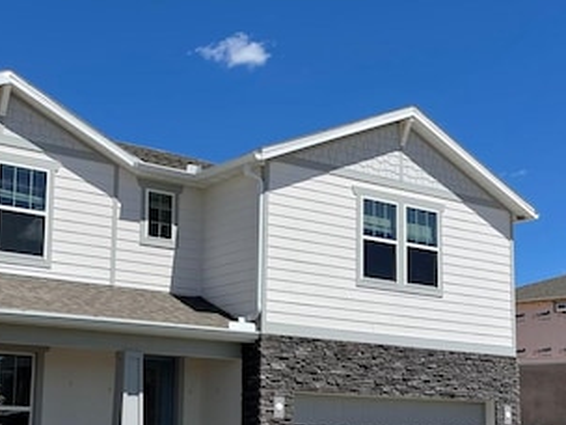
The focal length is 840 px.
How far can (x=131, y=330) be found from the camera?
12.2 m

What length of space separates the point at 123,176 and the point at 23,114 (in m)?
2.01

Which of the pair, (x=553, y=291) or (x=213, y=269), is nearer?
(x=213, y=269)

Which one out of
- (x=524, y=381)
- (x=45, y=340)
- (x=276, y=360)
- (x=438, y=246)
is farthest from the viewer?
(x=524, y=381)

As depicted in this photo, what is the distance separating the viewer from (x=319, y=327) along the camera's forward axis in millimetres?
14401

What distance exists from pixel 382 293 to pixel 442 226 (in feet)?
6.72

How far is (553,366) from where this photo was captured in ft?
111

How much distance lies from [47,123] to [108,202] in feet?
5.40

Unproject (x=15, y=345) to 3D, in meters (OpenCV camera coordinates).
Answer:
(-4.07, 2.01, 12.35)

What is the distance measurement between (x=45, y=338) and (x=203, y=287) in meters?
4.07

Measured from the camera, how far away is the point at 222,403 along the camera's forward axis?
46.3ft

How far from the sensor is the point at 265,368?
44.0ft

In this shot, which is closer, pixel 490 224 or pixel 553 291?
pixel 490 224

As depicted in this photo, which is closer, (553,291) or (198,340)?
(198,340)

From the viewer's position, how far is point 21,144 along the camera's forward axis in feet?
44.0

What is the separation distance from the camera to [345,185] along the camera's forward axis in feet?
50.4

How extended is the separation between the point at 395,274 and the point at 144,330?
17.5 ft

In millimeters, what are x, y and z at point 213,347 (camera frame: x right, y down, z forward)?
(-1121, 2177, 13421)

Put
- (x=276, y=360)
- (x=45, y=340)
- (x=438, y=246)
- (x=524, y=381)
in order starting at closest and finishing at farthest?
1. (x=45, y=340)
2. (x=276, y=360)
3. (x=438, y=246)
4. (x=524, y=381)

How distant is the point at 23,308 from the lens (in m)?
11.0

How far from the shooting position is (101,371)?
44.1ft

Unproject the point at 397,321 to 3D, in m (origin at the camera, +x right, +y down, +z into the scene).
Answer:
(2.06, 1.99, 15.48)

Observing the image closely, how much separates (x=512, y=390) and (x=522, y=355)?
62.1 ft
